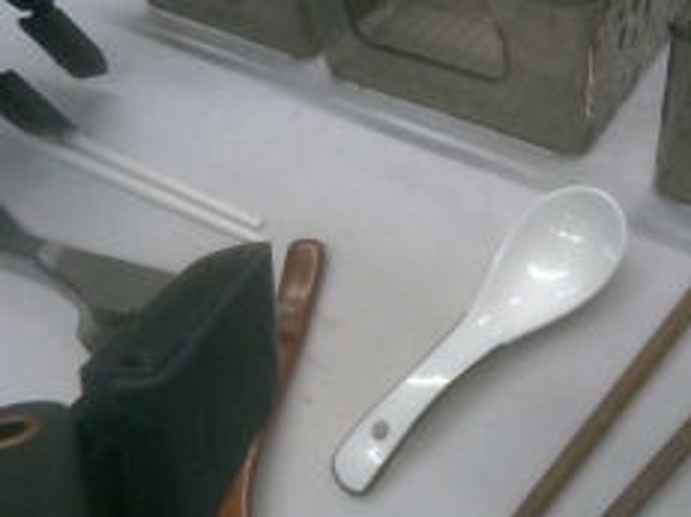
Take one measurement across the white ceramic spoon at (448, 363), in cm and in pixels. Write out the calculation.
Physical size ~ 14.0 cm
Edge pixels: (336, 476), (611, 201)
Size in the image = sqrt((611 - 336)**2 + (476 - 201)**2) = 389 px
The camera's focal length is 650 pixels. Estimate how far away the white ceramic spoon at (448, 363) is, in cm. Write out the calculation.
Distance = focal length * physical size / size in the image = 650 * 14.0 / 389 = 23.4 cm
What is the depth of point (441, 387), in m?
0.22
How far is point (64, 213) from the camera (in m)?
0.31
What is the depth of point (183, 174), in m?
0.32
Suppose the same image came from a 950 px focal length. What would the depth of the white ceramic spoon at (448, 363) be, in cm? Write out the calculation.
Distance = focal length * physical size / size in the image = 950 * 14.0 / 389 = 34.2 cm
